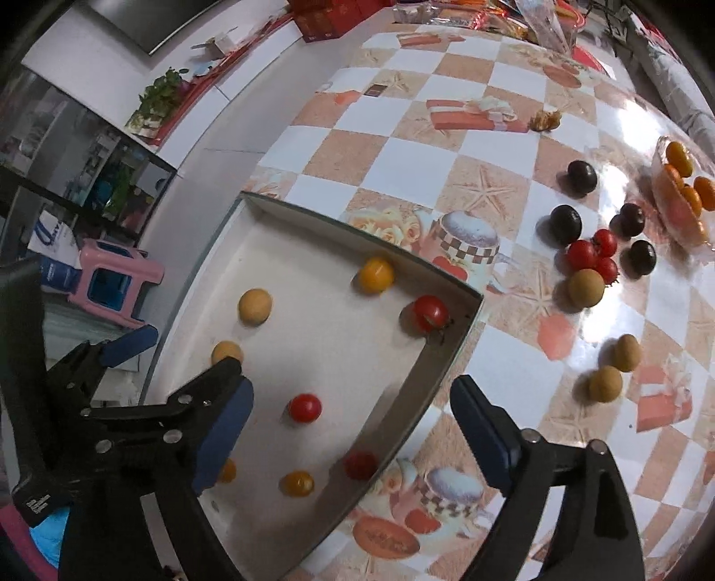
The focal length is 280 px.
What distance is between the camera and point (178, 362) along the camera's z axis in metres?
0.235

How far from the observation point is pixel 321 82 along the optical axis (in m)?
1.117

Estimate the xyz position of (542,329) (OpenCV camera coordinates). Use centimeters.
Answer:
(12.7, 1.6, 15.1)

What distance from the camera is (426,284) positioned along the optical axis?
172 millimetres

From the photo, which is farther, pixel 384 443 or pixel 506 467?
pixel 384 443

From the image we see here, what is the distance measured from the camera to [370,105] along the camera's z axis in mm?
238

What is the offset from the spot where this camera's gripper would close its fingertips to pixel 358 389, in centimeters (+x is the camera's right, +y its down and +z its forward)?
(0.4, 2.0, 4.9)

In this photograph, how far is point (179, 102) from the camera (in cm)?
108.6

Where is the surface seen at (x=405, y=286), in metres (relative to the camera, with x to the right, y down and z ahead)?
(0.037, -0.013, 0.184)

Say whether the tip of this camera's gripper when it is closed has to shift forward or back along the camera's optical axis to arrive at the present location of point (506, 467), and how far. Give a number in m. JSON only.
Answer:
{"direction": "back", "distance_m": 0.068}

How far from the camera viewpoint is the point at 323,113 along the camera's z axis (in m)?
0.256

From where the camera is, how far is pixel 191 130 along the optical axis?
1.181 m

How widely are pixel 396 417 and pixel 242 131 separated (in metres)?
1.601

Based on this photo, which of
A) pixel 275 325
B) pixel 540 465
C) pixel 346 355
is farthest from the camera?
pixel 275 325

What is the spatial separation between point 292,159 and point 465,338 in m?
0.236

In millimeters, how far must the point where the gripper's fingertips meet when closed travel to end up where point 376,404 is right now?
54

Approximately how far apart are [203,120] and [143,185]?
0.526 meters

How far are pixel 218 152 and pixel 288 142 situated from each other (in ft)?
4.487

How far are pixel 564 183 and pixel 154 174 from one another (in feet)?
5.835

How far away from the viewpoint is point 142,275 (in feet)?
3.480

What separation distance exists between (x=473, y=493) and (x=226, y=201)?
4.307 feet

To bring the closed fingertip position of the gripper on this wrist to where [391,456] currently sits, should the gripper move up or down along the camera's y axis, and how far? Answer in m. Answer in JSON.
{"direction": "down", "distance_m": 0.047}

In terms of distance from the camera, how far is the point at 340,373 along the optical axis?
0.606 ft

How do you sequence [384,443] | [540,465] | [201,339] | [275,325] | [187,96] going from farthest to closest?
[187,96] → [201,339] → [275,325] → [384,443] → [540,465]

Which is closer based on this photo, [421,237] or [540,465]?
[540,465]

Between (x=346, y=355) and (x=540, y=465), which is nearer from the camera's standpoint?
(x=540, y=465)

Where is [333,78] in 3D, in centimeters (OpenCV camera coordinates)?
(-2.3, -29.7, 27.0)
